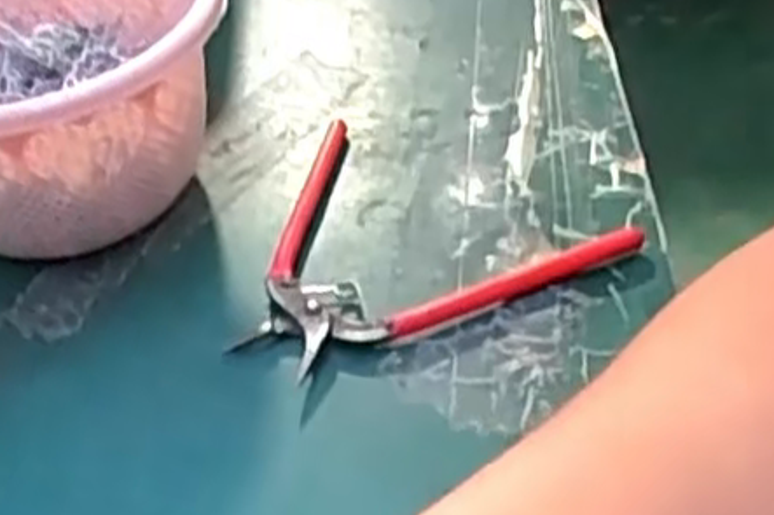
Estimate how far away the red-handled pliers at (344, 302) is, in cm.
43.4
